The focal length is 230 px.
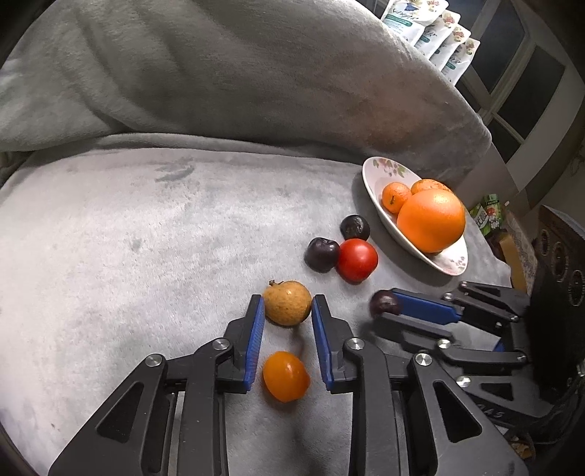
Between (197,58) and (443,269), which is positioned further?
(443,269)

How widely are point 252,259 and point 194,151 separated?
127mm

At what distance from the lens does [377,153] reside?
29.1 centimetres

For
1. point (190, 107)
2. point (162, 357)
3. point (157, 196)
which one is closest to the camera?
point (162, 357)

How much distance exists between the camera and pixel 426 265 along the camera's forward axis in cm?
21.8

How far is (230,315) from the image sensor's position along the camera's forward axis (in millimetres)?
125

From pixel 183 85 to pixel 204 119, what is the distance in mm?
46

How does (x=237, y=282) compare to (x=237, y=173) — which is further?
(x=237, y=173)

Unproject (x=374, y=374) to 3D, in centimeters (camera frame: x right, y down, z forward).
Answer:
(2.9, 4.4, 6.1)

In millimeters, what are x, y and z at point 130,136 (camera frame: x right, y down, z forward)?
(-157, -107, 165)

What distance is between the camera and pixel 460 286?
137mm

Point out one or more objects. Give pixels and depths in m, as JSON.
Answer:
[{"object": "small orange fruit", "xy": [286, 376], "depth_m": 0.100}, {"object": "tan fruit", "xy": [287, 302], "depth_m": 0.121}, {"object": "grey blanket", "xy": [128, 238], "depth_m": 0.124}]

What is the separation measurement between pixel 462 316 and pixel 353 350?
4.61 inches

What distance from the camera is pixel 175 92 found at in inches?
5.89

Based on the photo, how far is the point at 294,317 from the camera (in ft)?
0.404

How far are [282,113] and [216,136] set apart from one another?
2.87 inches

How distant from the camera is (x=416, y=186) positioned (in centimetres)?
24.2

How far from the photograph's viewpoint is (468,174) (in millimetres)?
399
